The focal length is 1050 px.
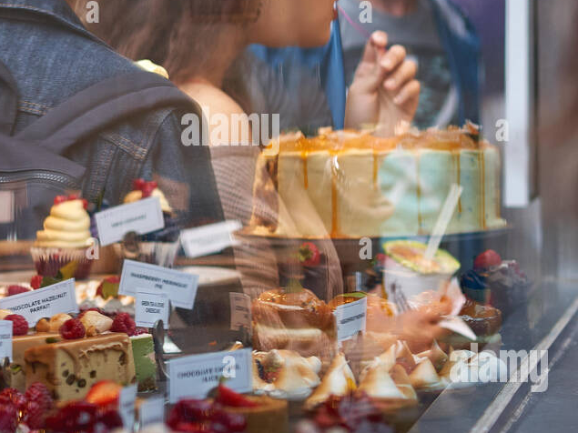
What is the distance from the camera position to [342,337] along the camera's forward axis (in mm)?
2813

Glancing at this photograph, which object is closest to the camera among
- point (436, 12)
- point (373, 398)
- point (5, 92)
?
point (373, 398)

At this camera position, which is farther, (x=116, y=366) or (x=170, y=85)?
(x=170, y=85)

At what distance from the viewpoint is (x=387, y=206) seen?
354 centimetres

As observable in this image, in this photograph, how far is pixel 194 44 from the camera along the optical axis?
3.67 m

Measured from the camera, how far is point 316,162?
352 centimetres

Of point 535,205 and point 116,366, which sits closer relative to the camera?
point 116,366

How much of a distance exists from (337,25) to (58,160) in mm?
1263

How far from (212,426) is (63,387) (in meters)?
0.61

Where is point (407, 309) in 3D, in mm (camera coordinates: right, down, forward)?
(350, 276, 3148)

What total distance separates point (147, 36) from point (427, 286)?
128 centimetres

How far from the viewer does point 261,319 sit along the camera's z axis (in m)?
2.92

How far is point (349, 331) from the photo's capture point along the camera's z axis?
284cm

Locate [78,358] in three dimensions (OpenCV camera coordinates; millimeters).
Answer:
(-510, 345, 2531)

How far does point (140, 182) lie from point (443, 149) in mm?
1060

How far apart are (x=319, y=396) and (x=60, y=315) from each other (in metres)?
0.80

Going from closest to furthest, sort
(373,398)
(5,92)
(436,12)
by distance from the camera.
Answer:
(373,398)
(5,92)
(436,12)

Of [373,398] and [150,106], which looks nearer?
[373,398]

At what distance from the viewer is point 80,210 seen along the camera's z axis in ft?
11.0

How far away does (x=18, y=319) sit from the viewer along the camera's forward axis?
8.82 feet

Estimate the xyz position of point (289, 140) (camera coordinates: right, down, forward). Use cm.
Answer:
(0, -27, 370)

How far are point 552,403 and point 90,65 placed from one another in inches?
72.7

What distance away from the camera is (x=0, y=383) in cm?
256
